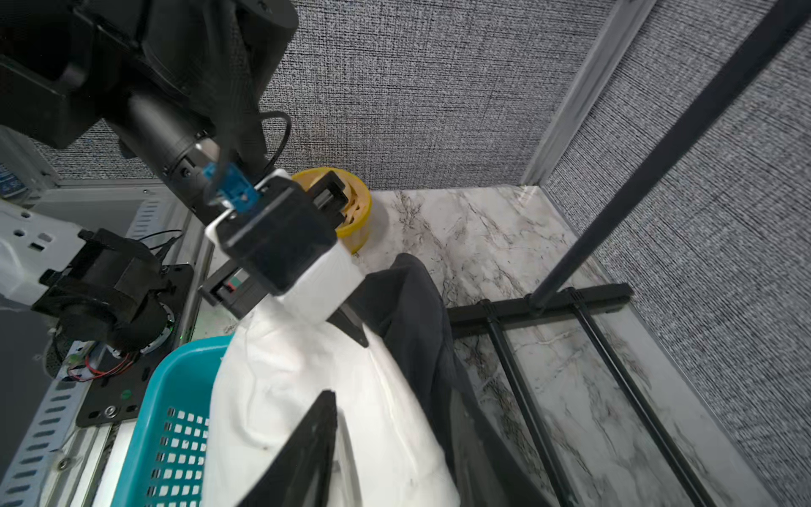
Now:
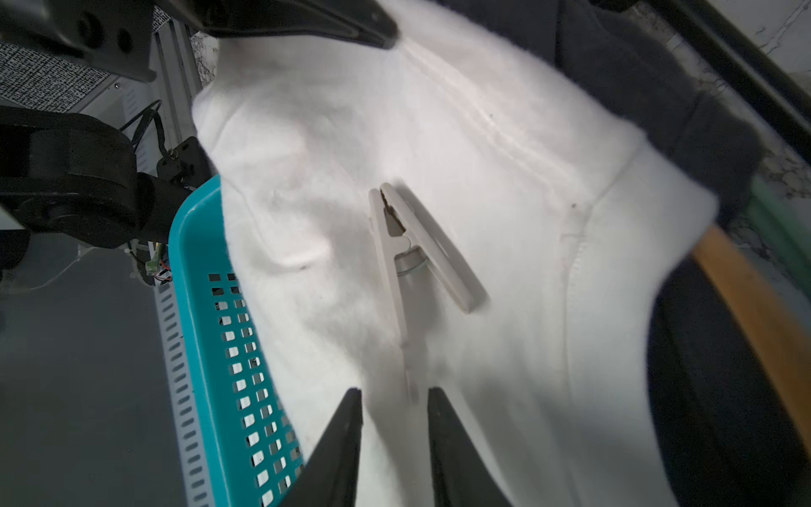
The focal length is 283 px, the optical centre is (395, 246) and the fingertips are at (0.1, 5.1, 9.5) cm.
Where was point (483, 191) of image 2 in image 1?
[378, 445]
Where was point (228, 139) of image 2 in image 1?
[262, 344]
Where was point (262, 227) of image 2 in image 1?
[253, 405]
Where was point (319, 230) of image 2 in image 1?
[284, 425]
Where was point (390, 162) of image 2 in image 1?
[344, 397]
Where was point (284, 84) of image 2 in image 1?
[303, 325]
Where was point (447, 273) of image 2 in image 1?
[347, 482]
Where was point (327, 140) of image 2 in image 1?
[313, 371]
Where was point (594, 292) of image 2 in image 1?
out of view
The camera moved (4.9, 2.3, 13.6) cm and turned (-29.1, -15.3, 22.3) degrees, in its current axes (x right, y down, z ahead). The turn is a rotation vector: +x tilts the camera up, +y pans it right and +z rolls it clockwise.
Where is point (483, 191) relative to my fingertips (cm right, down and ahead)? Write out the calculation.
Same point in image 1: (378, 445)
Lens distortion: small, but non-square pixels can throw off triangulation
Depth: about 10.6 cm
Right of the camera: about 3.3 cm
Down from the camera: about -1.9 cm
From the fingertips = (right, down, depth) - fingertips = (3.3, -1.9, 10.6) - (0.1, 5.1, 9.5) = (3.2, -7.0, 1.1) cm
Between the fingers? no
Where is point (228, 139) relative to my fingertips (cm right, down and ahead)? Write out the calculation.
Same point in image 1: (262, 344)
Lens distortion: small
Without the rotation = (262, 344) rotated by (29.1, 15.3, -22.3) degrees = (365, 221)
Parallax in x = 365 - 228 = 137 px
Pixels from centre = 365 - 395 = -30 px
Depth = (focal length * move right - pixels from centre * move ahead) / parallax = (283 * 4.9 - (-30) * 13.6) / 137 = (1386.7 - (-408)) / 137 = 1794.7 / 137 = 13.1 cm
Right of the camera: about -7.7 cm
Down from the camera: about -4.6 cm
From the fingertips = (right, down, depth) - fingertips = (-7.7, -4.6, 13.1) - (0.1, 5.1, 9.5) = (-7.8, -9.7, 3.6) cm
Between the fingers? no
